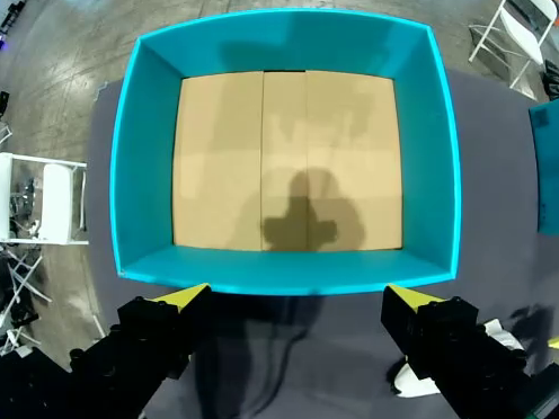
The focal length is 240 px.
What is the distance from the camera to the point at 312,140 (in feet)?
1.087

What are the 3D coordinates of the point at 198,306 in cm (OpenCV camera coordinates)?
(-3.7, 4.4, 9.8)

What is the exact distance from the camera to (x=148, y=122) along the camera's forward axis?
0.272m

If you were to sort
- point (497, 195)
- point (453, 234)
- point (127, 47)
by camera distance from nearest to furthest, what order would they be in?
point (453, 234), point (497, 195), point (127, 47)

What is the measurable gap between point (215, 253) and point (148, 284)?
0.173 m

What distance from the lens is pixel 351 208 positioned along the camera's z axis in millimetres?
331

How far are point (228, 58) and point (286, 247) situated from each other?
0.290m

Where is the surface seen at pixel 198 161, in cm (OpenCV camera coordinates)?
(-12.4, -7.2, 34.6)

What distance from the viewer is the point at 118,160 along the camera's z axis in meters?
0.222

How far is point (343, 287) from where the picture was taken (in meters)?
0.204

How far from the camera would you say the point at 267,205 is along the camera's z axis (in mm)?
341

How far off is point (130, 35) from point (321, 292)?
6.298 feet

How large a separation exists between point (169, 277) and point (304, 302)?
213mm

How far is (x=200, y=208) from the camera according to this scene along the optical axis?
13.77 inches

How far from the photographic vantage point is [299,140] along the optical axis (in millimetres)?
333

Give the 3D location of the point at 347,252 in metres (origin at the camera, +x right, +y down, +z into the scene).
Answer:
(0.096, 0.062, 0.324)

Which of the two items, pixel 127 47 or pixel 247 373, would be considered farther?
pixel 127 47

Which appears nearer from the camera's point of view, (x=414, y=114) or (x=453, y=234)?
(x=453, y=234)

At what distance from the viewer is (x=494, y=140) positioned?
307 mm

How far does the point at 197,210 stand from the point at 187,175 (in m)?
0.056

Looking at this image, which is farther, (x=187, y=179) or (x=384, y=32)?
(x=187, y=179)

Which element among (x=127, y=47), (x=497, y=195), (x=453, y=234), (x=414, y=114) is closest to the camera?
(x=453, y=234)

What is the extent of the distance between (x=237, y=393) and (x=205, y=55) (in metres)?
0.596
